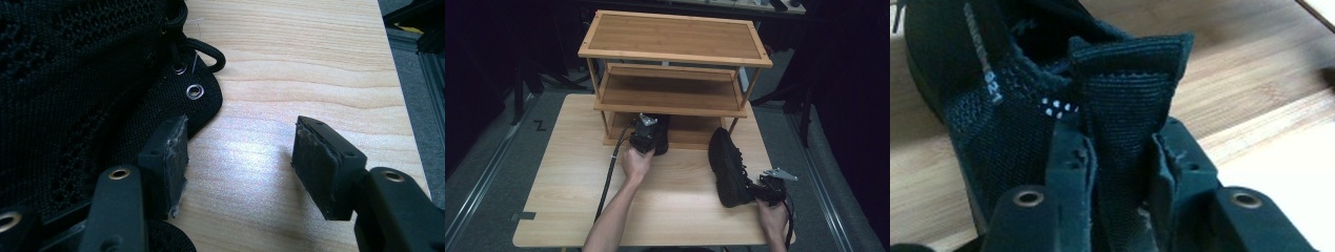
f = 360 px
Query: Which is closest to the camera between the black knit sneaker at (1002, 64) and the spot at pixel (1309, 7)?
(A) the spot at pixel (1309, 7)
(B) the black knit sneaker at (1002, 64)
Result: B
Query: Range to the spot at pixel (1139, 1)?
(A) 16.9 centimeters
(B) 29.4 centimeters
Result: B
Query: Depth check: which is nearer the camera, the spot at pixel (1133, 86) or the spot at pixel (1119, 23)?
(A) the spot at pixel (1133, 86)
(B) the spot at pixel (1119, 23)
Result: A
Query: Given 4 centimeters, is the spot at pixel (1046, 230) nearer the camera than that?
(A) No
(B) Yes
Result: A
Query: What distance is the spot at pixel (985, 43) from the camera at?
(A) 24.7 centimeters
(B) 12.7 centimeters
Result: B
Query: Check whether the distance from the camera to the spot at pixel (976, 64) is below 6 centimeters.
(A) Yes
(B) No
Result: B
